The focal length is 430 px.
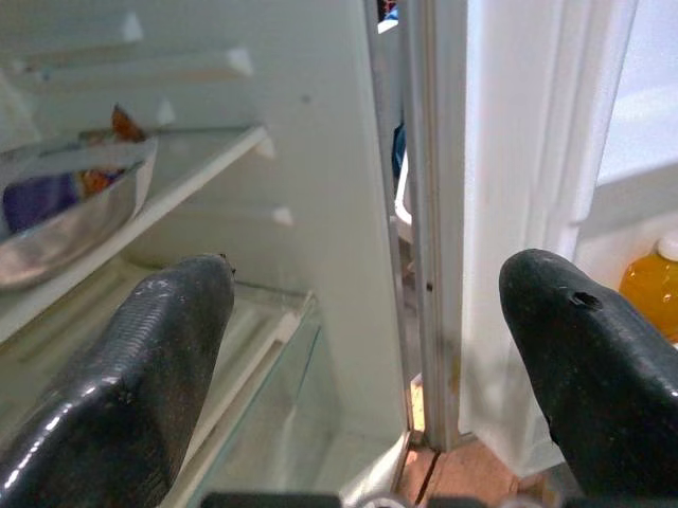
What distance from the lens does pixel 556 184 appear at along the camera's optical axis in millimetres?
247

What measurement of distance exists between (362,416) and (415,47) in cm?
44.3

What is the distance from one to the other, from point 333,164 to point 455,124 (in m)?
0.099

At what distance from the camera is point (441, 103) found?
286 mm

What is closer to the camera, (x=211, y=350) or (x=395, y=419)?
(x=211, y=350)

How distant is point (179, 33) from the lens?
312 millimetres

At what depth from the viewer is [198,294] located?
8.2 cm

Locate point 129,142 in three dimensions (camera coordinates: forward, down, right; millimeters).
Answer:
(249, -66, -123)

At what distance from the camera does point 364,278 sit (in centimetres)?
40.9

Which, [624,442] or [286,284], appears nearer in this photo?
[624,442]

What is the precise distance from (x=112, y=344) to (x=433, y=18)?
263 millimetres

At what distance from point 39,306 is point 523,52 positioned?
27.2 centimetres

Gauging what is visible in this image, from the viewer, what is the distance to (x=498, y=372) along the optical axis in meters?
0.391

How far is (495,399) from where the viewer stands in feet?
1.367

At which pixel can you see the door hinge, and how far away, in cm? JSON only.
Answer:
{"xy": [425, 266], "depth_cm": 38.0}

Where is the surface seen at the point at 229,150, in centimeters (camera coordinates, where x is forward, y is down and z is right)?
(30.8, -7.5, -8.0)

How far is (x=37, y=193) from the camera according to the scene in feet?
0.677

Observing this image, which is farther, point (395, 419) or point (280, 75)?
point (395, 419)
